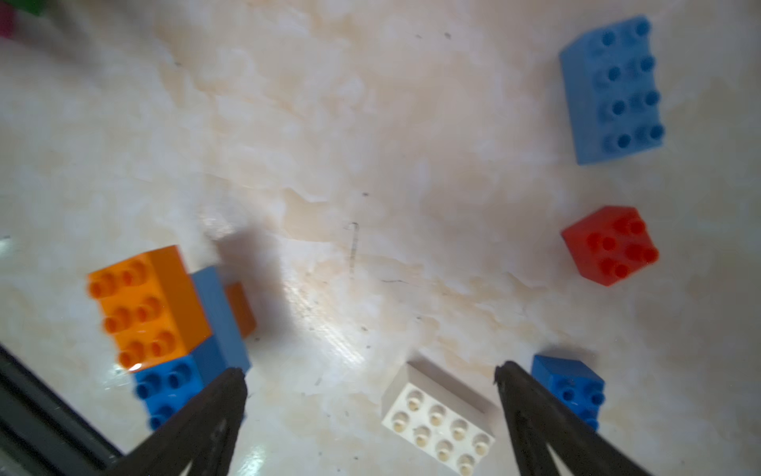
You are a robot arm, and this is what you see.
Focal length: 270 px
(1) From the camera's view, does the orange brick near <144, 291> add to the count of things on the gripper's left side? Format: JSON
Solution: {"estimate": "yes"}
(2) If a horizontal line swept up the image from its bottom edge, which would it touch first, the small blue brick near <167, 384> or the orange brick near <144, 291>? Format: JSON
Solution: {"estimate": "the small blue brick"}
